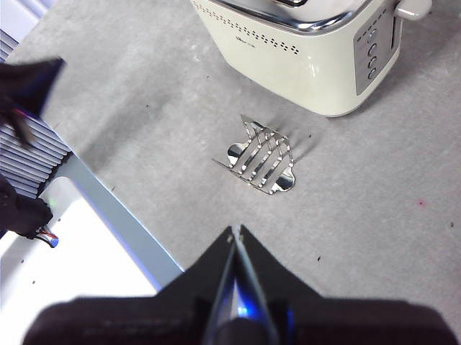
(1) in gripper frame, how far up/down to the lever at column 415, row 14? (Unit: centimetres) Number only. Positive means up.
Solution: 10.0
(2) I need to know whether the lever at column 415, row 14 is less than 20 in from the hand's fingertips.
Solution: Yes
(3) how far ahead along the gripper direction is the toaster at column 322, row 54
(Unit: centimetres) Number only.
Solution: 23.0
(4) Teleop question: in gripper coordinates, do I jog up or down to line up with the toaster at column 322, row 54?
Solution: up
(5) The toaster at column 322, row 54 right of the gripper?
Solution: Yes
